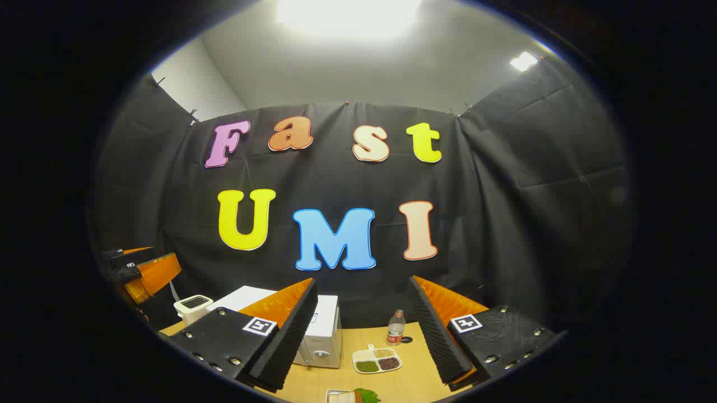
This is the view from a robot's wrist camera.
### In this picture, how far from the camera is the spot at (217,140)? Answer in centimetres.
69.9cm

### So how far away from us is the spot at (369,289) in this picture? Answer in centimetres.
71.1cm

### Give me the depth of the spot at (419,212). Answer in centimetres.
79.9cm

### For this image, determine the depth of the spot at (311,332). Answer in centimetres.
34.2cm

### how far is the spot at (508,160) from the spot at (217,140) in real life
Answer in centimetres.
152.4cm

